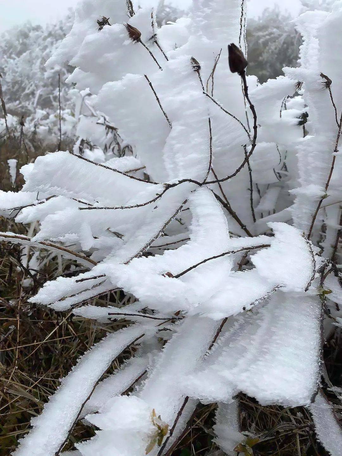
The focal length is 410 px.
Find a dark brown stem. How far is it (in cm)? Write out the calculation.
Location: (254, 132)
Edge pixels: (235, 175), (244, 71)
Size in the image = √((244 − 235)² + (175 − 71)²) = 104 px
True size ≈ 7.3 cm
Distance = focal length × true size / size in the image = 410 × 7.3 / 104 = 28.8 cm
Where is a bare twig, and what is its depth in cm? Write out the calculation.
Location: (220, 256)
Edge pixels: (173, 275), (270, 244)
Size in the image = √((270 − 173)² + (275 − 244)²) = 102 px
True size ≈ 6.9 cm
Distance = focal length × true size / size in the image = 410 × 6.9 / 102 = 27.7 cm
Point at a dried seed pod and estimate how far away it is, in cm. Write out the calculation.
Location: (236, 59)
Edge pixels: (231, 43), (241, 74)
Size in the image = √((241 − 231)² + (74 − 43)²) = 33 px
True size ≈ 2.0 cm
Distance = focal length × true size / size in the image = 410 × 2.0 / 33 = 24.8 cm
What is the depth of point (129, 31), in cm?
34.9
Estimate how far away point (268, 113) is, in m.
0.390
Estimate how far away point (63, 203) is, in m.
0.330
